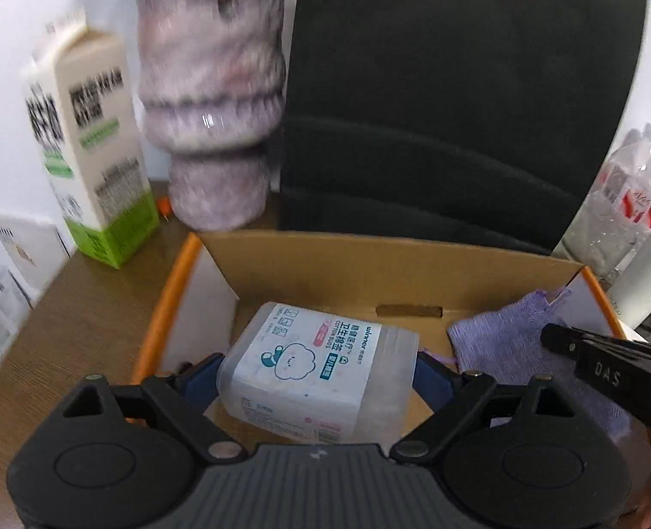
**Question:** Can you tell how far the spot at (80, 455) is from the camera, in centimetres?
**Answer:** around 4.3 centimetres

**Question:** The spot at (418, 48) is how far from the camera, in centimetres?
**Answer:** around 17.0 centimetres

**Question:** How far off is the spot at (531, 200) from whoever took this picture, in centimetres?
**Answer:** around 21.9 centimetres

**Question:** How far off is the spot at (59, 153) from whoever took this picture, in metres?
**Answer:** around 0.172 metres

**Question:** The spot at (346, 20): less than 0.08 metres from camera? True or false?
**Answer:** false

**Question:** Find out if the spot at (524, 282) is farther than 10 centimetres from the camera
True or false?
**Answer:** true

